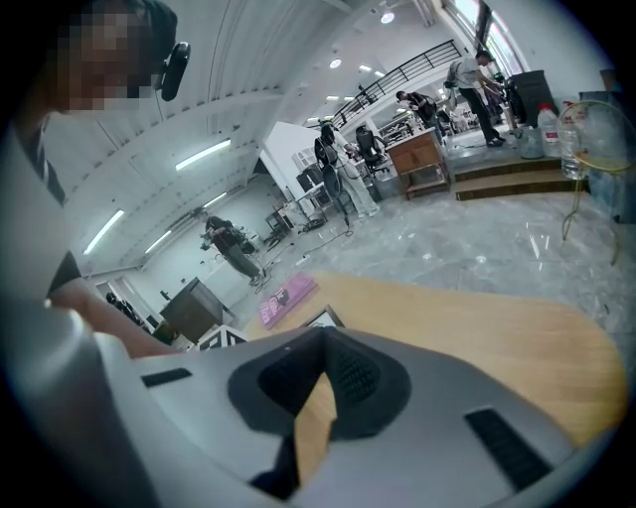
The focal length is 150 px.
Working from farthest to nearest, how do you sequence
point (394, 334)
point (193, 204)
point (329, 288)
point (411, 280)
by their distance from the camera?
point (193, 204) → point (411, 280) → point (329, 288) → point (394, 334)

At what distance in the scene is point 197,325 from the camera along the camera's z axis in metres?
1.34

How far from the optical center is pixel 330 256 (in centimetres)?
180.3

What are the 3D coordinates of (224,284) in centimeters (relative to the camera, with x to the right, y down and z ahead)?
(-232.3, 76.4, 311.2)

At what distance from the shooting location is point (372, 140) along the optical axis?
270.8 cm

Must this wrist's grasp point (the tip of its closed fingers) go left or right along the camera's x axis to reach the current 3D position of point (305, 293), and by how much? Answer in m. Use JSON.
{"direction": "left", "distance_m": 0.056}

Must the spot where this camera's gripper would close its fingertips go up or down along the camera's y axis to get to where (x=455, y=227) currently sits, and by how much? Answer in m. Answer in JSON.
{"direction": "up", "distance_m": 0.248}

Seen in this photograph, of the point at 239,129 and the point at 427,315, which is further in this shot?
the point at 239,129

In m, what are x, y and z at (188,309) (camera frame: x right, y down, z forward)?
(-1.533, 0.653, 1.306)

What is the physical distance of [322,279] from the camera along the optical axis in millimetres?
556

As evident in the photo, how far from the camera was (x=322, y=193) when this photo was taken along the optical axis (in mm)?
3544

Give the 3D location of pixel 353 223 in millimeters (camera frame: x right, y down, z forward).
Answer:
(481, -447, 2325)

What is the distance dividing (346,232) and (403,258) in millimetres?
1169

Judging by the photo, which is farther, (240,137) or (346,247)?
(240,137)

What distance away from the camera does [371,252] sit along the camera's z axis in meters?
1.39

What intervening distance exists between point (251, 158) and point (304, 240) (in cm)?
343.9

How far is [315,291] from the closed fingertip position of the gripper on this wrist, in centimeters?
42.0

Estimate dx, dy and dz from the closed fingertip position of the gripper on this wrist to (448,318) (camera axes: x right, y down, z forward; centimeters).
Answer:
(23.0, 6.7, 10.0)

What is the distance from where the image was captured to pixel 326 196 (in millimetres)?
3602

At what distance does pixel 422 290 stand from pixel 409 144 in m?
1.92

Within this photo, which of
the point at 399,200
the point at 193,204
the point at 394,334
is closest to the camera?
the point at 394,334

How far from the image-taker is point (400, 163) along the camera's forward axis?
161.7 cm

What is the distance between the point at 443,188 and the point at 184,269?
272.21 inches

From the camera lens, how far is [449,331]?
18.8cm

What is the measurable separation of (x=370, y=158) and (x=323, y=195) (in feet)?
4.58

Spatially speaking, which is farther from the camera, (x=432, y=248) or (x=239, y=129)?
(x=239, y=129)

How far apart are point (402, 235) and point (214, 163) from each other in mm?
4516
